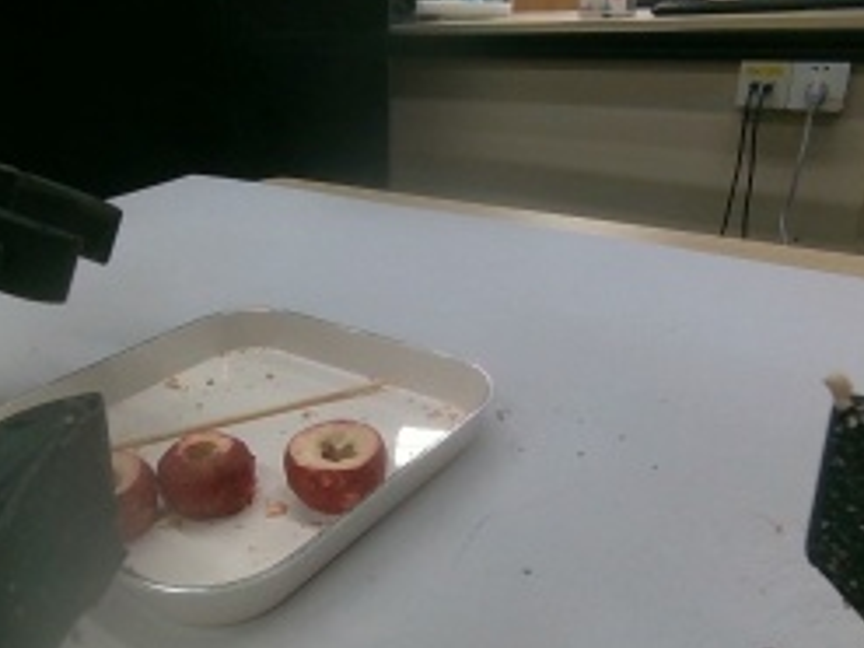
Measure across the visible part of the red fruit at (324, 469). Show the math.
Physical size ≈ 3.1 cm
Edges: (291, 487), (382, 441)
Apparent size = √((382 - 291)² + (487 - 441)²) = 102 px
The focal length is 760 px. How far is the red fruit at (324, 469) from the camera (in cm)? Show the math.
Distance = focal length × physical size / apparent size = 760 × 3.1 / 102 = 23.1 cm
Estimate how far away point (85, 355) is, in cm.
36.0
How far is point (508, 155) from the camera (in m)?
1.643
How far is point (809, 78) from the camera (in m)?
1.268
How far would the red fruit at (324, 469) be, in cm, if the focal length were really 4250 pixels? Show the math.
Distance = focal length × physical size / apparent size = 4250 × 3.1 / 102 = 129.2 cm
